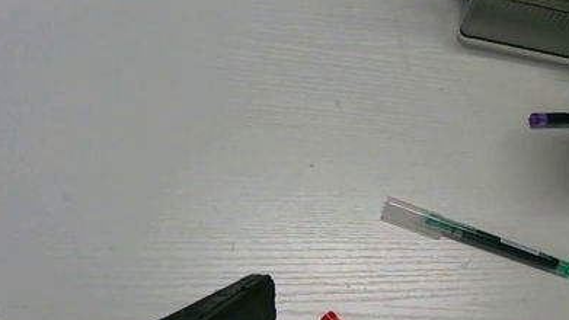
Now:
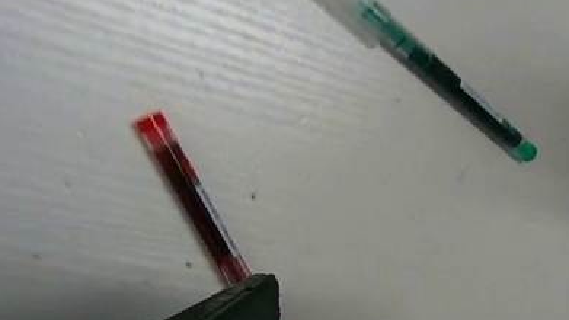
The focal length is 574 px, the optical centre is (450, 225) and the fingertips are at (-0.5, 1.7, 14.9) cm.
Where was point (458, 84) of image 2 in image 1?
[499, 240]
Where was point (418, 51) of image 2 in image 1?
[466, 232]
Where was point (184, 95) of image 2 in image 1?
[341, 299]
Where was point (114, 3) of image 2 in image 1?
[298, 263]
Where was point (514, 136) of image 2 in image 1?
[552, 260]
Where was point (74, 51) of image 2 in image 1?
[286, 293]
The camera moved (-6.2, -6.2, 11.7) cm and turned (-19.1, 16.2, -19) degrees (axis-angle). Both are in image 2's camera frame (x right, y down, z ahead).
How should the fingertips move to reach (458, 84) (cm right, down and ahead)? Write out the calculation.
Match in image 1: (499, 240)
Lens distortion: small
Corrected for the turn = (499, 240) rotated by (19.1, -16.2, 19) degrees = (360, 32)
Disparity in x = 360 − 458 = -98 px
Pixels from centre = 360 − 450 = -90 px
Depth = (focal length × move right − pixels from centre × move ahead) ÷ disparity = (574 × (-6.2) − (-90) × 11.7) ÷ (-98) = (-3558.8 − (-1053)) ÷ (-98) = -2505.8 ÷ (-98) = 25.6 cm
Right of the camera = (x − centre x) × depth ÷ focal length = (458 − 450) × 25.6 ÷ 574 = 0.4 cm
Down from the camera = (y − centre y) × depth ÷ focal length = (84 − 225) × 25.6 ÷ 574 = -6.3 cm
From the fingertips = (right, down, depth) − fingertips = (0.4, -6.3, 25.6) − (-0.5, 1.7, 14.9) = (0.9, -8.0, 10.7) cm
Between the fingers? no
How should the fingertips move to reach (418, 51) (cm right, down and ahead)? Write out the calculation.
Match in image 1: (466, 232)
Lens distortion: small
Corrected for the turn = (466, 232) rotated by (19.1, -16.2, 19) degrees = (329, 10)
Disparity in x = 329 − 418 = -89 px
Pixels from centre = 329 − 450 = -121 px
Depth = (focal length × move right − pixels from centre × move ahead) ÷ disparity = (574 × (-6.2) − (-121) × 11.7) ÷ (-89) = (-3558.8 − (-1415.7)) ÷ (-89) = -2143.1 ÷ (-89) = 24.1 cm
Right of the camera = (x − centre x) × depth ÷ focal length = (418 − 450) × 24.1 ÷ 574 = -1.3 cm
Down from the camera = (y − centre y) × depth ÷ focal length = (51 − 225) × 24.1 ÷ 574 = -7.3 cm
From the fingertips = (right, down, depth) − fingertips = (-1.3, -7.3, 24.1) − (-0.5, 1.7, 14.9) = (-0.8, -9.0, 9.2) cm
Between the fingers? no
